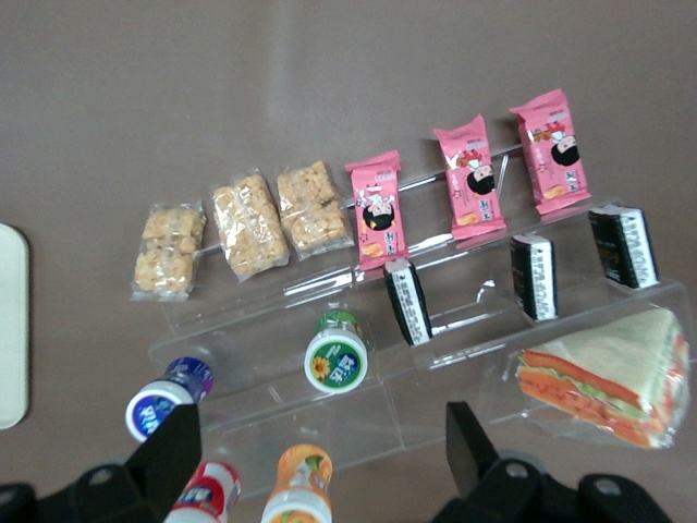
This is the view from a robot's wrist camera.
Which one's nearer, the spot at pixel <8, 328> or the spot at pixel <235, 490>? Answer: The spot at pixel <235, 490> is nearer the lens.
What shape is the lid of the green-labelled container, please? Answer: Round, like a disc.
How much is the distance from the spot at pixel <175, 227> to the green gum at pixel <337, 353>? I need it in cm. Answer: roughly 25.2 centimeters
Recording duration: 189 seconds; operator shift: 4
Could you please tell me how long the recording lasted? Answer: The recording lasted 189 seconds.
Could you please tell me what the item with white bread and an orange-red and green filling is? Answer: It is a sandwich in clear plastic wrapping.
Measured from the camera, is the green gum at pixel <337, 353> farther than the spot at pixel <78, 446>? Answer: no
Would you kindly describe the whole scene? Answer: Packaged snacks and small bottles are arranged on and around a clear, stepped plastic tray on a greyish-brown surface. There are pink packets, clear-wrapped crispy snacks, black-and-white packages, white-lidded containers and a wrapped sandwich. Black gripper fingers reach in from the bottom edge.
